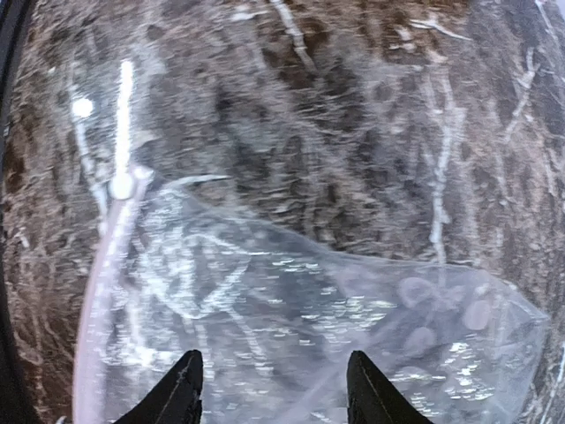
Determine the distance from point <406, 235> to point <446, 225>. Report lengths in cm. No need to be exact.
4 cm

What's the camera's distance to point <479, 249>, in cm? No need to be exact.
21 cm

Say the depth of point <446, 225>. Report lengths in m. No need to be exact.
0.20 m

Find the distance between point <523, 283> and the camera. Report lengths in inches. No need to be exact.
8 in

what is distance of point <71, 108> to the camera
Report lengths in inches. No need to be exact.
7 in

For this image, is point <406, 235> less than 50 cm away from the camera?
Yes

